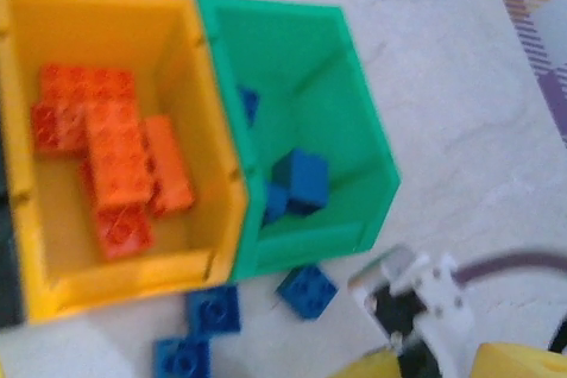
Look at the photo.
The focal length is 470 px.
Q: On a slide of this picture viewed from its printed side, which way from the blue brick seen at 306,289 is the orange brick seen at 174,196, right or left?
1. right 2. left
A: 2
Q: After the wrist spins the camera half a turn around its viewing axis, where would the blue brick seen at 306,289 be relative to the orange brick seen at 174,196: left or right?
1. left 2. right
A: 1
